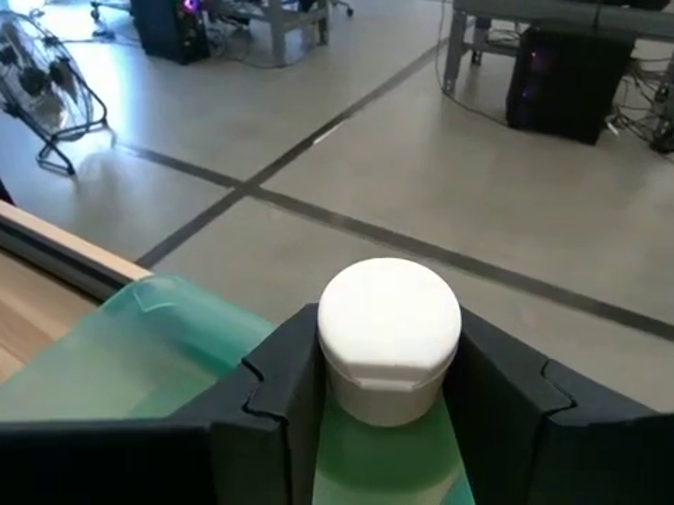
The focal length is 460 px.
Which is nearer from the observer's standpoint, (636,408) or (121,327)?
(636,408)

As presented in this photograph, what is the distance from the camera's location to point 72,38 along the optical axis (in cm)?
344.4

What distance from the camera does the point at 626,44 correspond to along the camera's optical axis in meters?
1.914

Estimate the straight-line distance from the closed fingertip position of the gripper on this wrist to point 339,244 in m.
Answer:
1.576

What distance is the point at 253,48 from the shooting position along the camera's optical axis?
3.230 meters

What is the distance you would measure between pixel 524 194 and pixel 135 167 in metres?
1.735

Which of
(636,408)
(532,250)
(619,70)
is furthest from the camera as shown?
(619,70)

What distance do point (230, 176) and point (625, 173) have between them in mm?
1790

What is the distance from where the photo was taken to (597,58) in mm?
2001

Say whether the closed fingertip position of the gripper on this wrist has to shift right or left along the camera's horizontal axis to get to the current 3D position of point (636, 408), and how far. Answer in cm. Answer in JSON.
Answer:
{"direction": "right", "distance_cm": 2.8}

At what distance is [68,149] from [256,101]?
1.000 metres

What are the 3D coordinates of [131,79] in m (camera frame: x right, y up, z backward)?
(-1.297, 1.096, -2.881)

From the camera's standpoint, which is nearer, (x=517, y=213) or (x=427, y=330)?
(x=427, y=330)

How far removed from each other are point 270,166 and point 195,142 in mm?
454

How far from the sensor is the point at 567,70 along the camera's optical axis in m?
2.086

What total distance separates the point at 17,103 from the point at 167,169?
62.5cm

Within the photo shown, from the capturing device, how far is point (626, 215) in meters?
1.802

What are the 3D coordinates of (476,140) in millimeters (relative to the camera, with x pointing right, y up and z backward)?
(704, 562, -2270)

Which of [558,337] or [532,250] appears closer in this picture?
[558,337]

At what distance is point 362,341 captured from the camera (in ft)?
0.274

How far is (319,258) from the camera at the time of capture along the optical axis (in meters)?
1.625

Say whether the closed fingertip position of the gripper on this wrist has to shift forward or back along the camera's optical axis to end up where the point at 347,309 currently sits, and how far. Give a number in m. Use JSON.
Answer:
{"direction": "back", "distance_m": 0.021}

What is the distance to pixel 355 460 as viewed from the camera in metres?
0.095

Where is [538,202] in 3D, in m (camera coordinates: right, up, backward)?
(0.840, 0.208, -1.872)

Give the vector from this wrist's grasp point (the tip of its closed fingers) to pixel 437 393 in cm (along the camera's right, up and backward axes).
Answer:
(0.7, -1.1, 1.8)

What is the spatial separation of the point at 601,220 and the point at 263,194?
1.375 meters

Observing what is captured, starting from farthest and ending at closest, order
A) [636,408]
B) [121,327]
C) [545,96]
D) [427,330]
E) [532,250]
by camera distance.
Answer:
1. [545,96]
2. [532,250]
3. [121,327]
4. [427,330]
5. [636,408]
